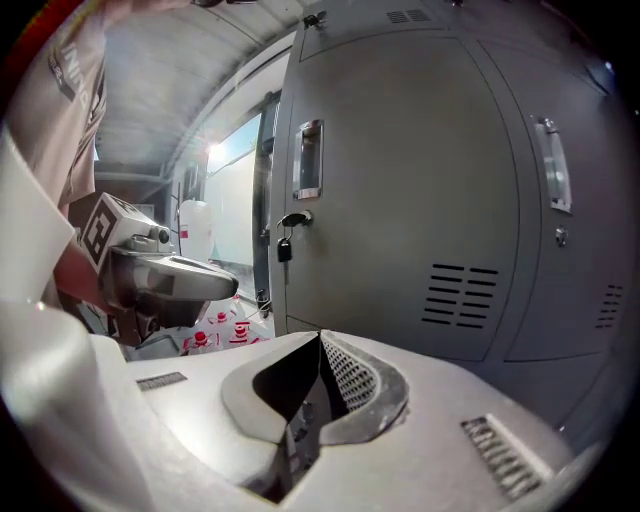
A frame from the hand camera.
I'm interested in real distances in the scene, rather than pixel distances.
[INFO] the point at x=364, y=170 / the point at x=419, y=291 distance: 13 cm
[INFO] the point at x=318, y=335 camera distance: 10 cm
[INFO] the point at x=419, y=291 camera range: 13 cm
